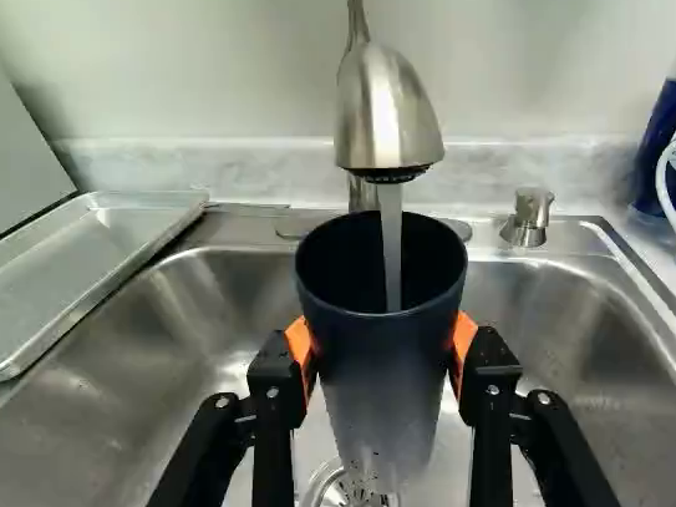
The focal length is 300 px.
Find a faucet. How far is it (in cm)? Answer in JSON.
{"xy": [387, 106], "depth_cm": 13.2}
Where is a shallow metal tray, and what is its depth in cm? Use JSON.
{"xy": [84, 269], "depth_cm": 36.7}
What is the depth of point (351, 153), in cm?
13.4
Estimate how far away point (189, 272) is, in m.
0.392
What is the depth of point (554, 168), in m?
0.411
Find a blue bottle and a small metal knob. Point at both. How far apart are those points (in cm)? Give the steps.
Blue bottle: at (670, 111), depth ≈ 30.9 cm
Small metal knob: at (529, 216), depth ≈ 35.3 cm
Gap across the image ≈ 16.9 cm
Depth gap = 35.3 - 30.9 = 4.4 cm
Total distance = √(gap across the image² + depth gap²) = √(16.9² + 4.4²) = 17.5 cm
